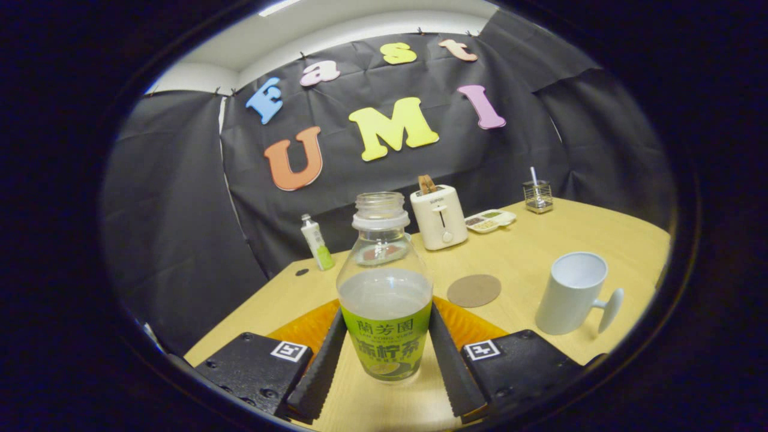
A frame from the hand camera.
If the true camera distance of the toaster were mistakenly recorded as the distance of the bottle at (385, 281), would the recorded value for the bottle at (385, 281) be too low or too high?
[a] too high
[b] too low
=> [a]
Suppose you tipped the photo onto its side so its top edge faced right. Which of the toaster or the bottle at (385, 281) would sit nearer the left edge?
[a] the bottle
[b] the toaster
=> [a]
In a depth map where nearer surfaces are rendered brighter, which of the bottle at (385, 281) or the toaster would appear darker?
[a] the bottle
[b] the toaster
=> [b]
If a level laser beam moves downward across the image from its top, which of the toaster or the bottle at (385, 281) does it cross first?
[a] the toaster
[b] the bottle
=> [a]
